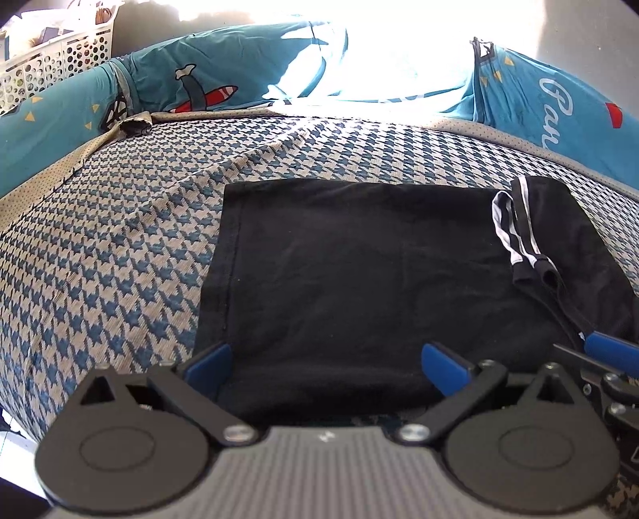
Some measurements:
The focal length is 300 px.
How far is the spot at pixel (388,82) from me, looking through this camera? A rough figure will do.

406 mm.

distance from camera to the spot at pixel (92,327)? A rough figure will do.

161 mm.

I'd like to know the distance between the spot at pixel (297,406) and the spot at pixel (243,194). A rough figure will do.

182 mm.

